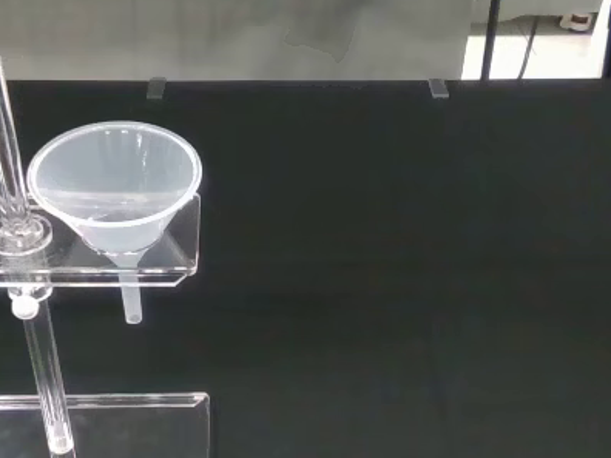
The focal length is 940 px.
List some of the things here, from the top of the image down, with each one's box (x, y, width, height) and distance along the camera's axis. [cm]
- clear weighing scoop: [28, 122, 174, 202]; 52.9 cm
- clear glass tube: [23, 299, 51, 156]; 55.7 cm

